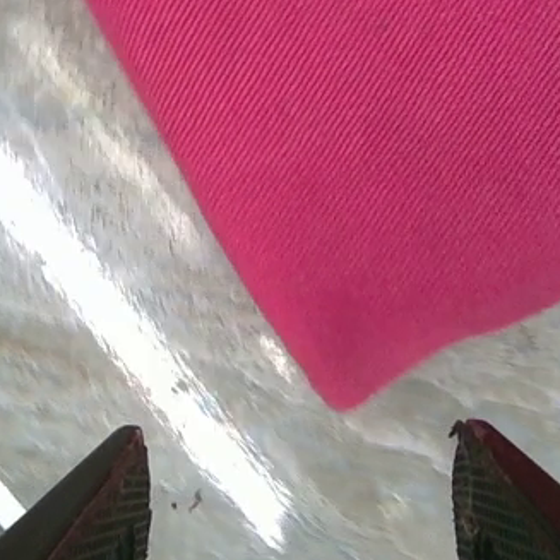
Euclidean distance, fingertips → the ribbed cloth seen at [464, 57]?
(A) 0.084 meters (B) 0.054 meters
(A)

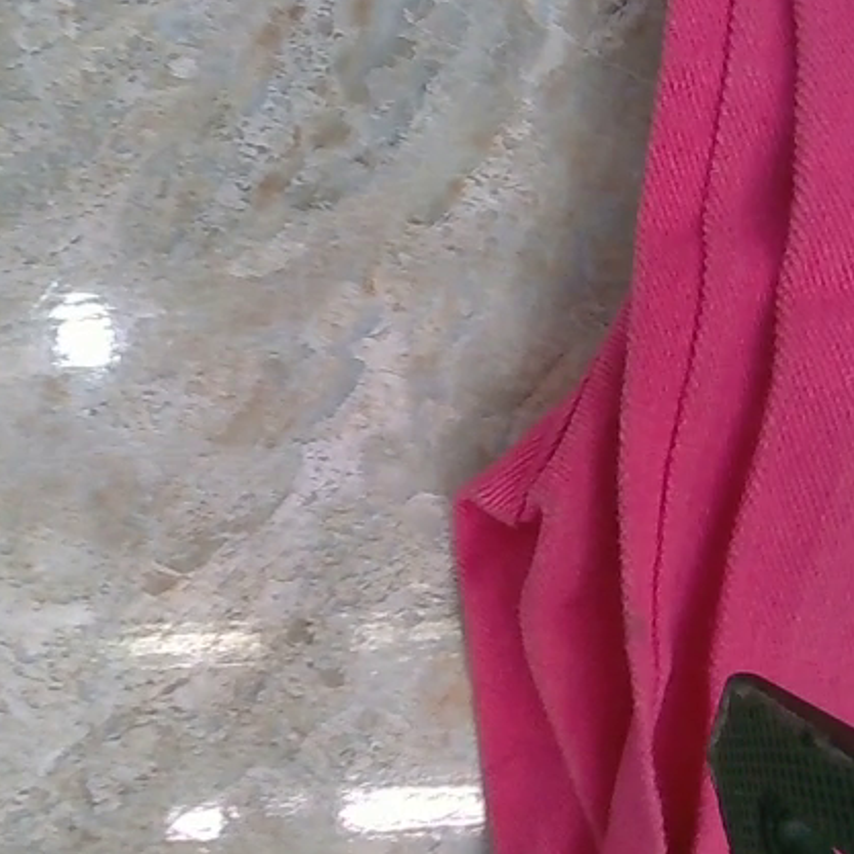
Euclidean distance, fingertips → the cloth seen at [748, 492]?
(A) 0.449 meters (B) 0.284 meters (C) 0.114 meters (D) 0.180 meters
(C)

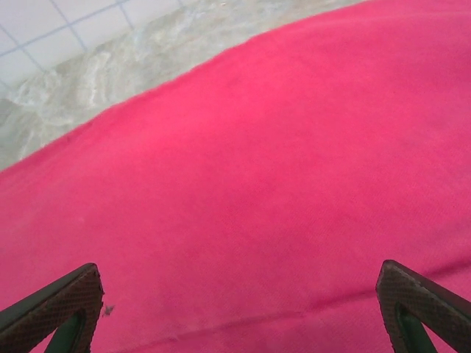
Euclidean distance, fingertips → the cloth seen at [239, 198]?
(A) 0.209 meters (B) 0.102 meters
(B)

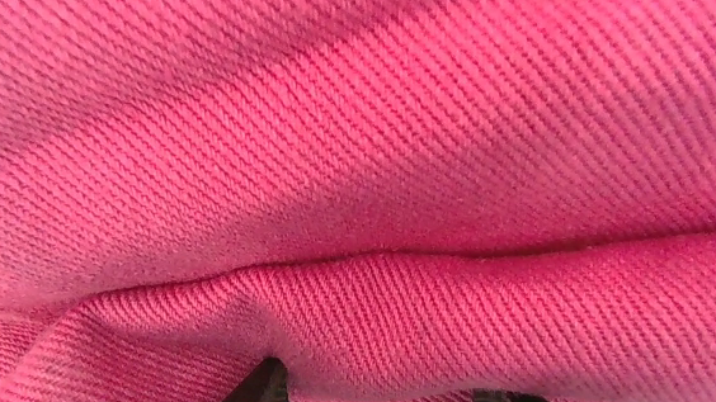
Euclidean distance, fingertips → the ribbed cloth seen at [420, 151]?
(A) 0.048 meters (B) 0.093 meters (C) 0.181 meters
(A)

